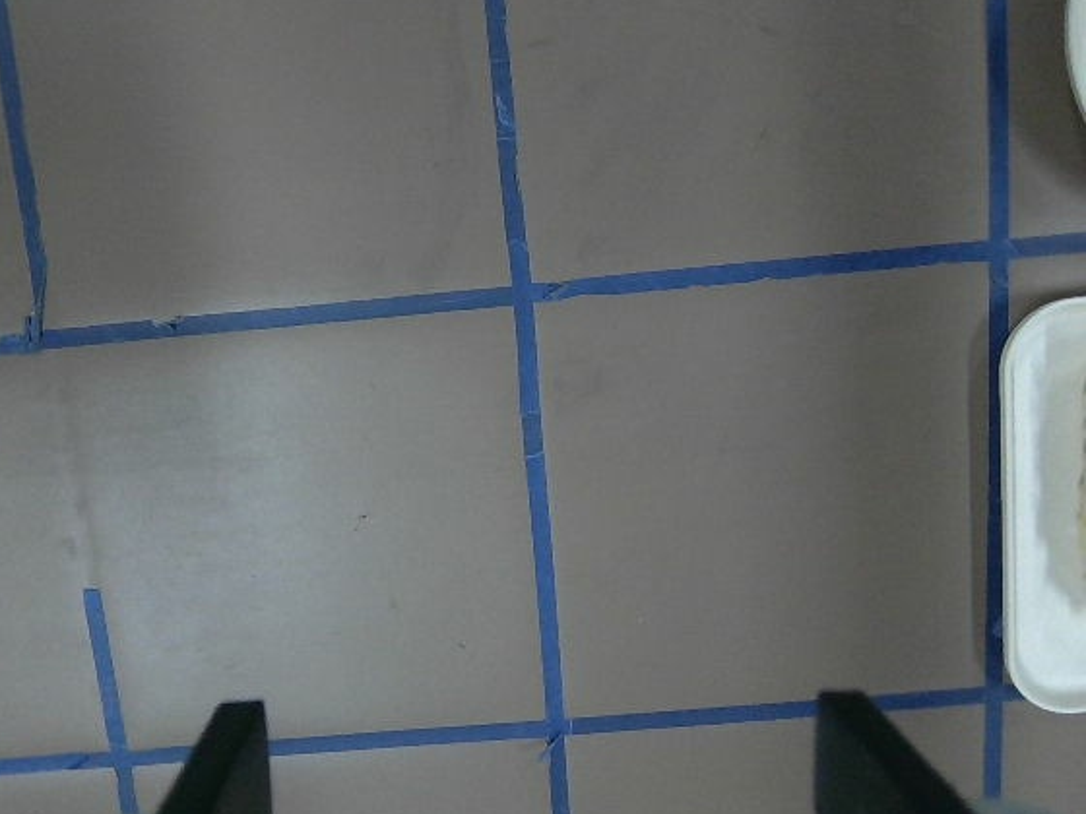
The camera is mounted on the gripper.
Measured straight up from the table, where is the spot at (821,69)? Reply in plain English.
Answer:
It's 0.0 in up.
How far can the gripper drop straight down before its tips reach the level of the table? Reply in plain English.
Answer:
The tips are 12.3 in up.
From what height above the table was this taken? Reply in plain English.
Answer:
The camera is at 18.1 in.
